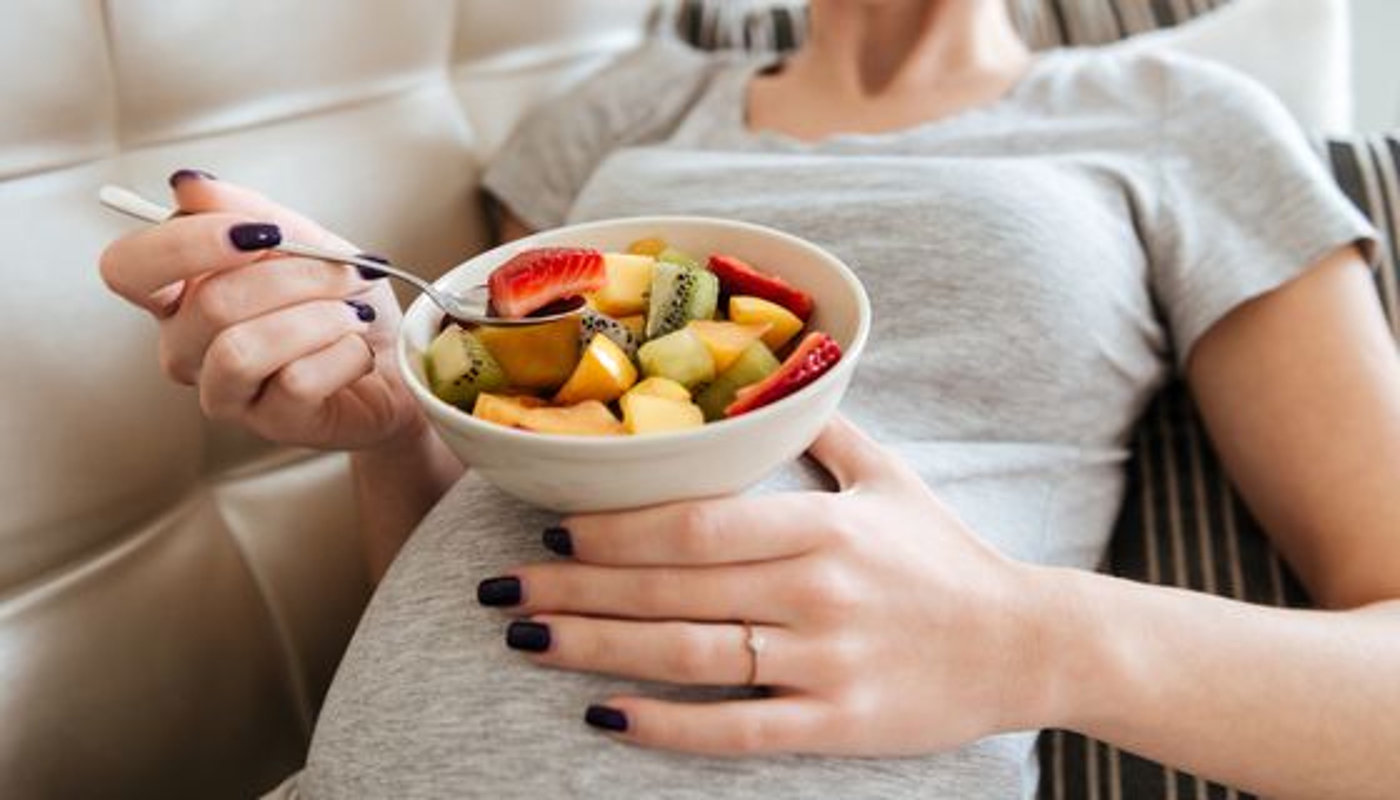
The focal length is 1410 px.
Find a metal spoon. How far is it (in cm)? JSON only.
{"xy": [448, 301], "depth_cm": 48.0}
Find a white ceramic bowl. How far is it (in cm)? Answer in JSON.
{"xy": [653, 453], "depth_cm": 40.6}
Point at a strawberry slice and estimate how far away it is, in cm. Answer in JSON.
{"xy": [543, 278], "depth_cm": 46.5}
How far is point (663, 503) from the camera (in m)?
0.439
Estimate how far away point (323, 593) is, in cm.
71.7
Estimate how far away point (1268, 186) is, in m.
0.629
